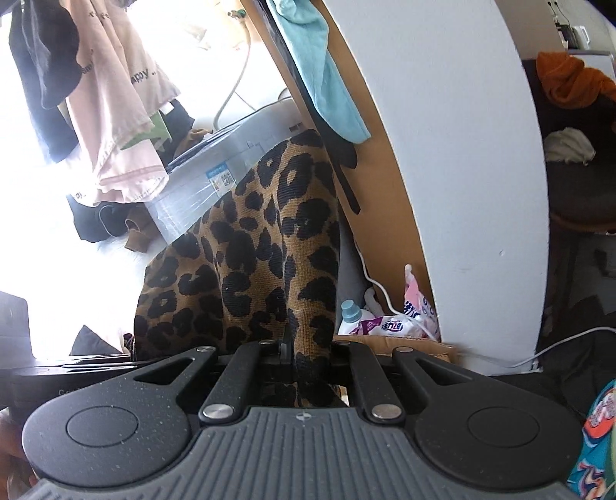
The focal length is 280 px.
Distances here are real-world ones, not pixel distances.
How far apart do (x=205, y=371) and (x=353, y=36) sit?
17.38 inches

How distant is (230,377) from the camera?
0.071m

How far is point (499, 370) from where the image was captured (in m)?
0.548

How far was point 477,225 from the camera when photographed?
1.349ft

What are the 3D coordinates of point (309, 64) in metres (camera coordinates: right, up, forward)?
(0.012, 0.477, 0.580)

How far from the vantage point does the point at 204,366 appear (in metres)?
0.076

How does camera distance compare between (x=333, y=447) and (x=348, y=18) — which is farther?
(x=348, y=18)

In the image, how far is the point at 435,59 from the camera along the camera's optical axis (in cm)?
29.5

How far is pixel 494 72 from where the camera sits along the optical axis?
268 millimetres

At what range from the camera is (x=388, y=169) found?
26.44 inches

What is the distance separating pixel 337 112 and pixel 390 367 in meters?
0.693

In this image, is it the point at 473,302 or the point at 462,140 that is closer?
the point at 462,140

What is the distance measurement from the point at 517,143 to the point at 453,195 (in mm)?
142

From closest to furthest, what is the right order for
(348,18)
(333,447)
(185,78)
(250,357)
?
(333,447) → (250,357) → (348,18) → (185,78)

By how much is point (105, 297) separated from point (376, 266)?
3.214 ft

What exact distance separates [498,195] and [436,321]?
1.236 ft

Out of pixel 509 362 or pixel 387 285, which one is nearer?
pixel 509 362

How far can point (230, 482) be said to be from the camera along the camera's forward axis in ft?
0.118

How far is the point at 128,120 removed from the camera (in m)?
0.386

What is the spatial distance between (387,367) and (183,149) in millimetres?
1110

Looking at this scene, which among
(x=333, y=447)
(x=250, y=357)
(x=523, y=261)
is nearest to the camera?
(x=333, y=447)

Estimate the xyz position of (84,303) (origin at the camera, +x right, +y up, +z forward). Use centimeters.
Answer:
(-82.1, -16.7, 81.9)

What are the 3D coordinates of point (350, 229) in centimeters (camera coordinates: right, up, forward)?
(13.3, 8.7, 81.2)
